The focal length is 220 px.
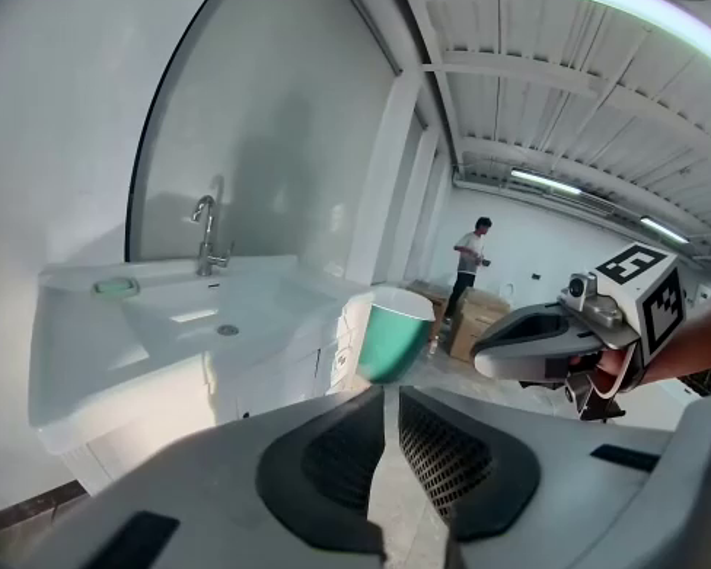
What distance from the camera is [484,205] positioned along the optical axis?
399.1 cm

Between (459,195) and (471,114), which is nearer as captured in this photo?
(471,114)

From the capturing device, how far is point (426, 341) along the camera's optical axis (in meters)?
1.275

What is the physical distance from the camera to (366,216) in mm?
1811

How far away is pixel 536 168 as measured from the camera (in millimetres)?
2601

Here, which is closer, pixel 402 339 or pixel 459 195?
pixel 402 339

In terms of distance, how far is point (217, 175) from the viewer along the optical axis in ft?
2.462

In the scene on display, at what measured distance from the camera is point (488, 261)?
13.363ft

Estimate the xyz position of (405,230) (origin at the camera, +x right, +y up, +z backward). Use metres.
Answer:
(0.633, 0.692, -2.698)

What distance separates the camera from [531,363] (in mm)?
128

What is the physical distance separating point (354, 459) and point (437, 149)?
3832 mm

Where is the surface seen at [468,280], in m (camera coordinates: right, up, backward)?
(1.670, 0.061, -2.993)

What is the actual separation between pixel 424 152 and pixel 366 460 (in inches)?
120.57

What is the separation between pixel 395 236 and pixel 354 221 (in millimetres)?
1075

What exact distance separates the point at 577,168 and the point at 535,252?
1.948 m

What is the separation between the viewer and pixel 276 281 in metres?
0.869

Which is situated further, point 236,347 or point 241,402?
point 241,402

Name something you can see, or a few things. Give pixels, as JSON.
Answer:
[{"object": "distant person", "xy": [471, 259]}]
